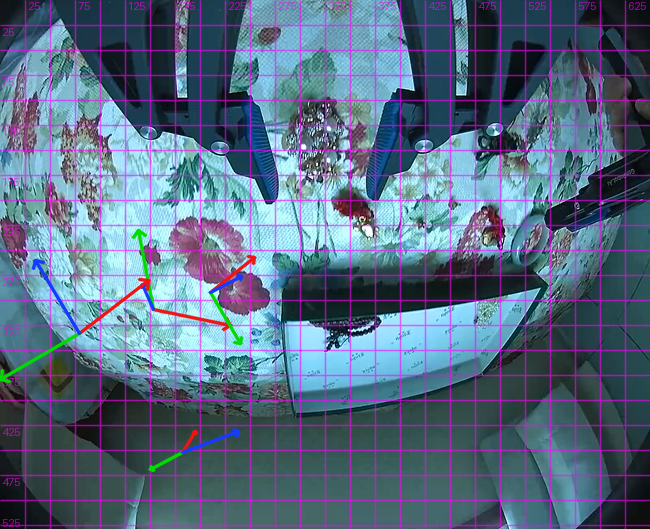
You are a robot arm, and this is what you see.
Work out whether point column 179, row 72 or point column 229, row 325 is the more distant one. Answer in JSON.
{"result": "point column 229, row 325"}
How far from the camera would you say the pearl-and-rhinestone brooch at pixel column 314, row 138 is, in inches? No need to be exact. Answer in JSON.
{"result_in": 5}
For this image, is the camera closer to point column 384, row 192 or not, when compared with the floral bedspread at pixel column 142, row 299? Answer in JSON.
{"result": true}
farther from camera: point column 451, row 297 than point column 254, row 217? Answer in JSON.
{"result": true}
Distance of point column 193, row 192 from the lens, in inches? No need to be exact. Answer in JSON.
{"result_in": 6}
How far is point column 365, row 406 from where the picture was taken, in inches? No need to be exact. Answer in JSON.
{"result_in": 12}
